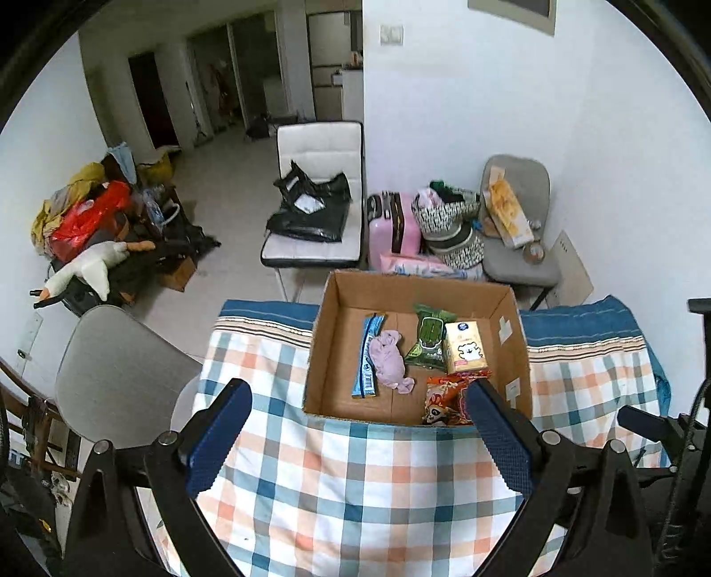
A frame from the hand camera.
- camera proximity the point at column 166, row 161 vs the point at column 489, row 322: point at column 489, row 322
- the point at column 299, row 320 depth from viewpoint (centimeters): 54.7
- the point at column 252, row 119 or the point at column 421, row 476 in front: point at column 421, row 476
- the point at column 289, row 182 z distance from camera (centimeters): 114.7
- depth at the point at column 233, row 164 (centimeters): 261.8
